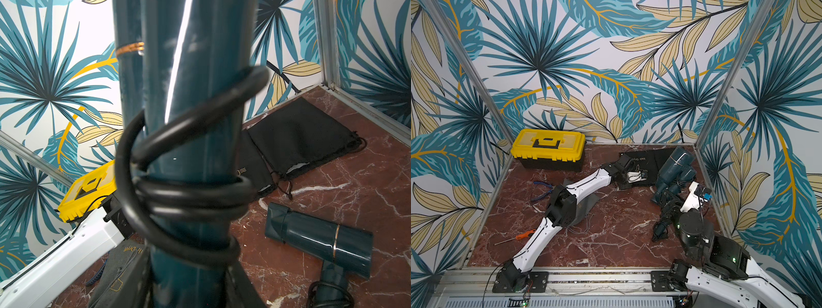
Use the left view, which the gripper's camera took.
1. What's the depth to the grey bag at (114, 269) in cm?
44.8
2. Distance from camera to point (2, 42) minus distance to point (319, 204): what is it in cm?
6.9
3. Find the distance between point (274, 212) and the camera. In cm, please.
38.1
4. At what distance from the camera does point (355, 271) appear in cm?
28.7
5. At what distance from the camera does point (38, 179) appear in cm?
72.1
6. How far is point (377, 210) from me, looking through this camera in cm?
35.8
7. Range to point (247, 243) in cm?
41.9
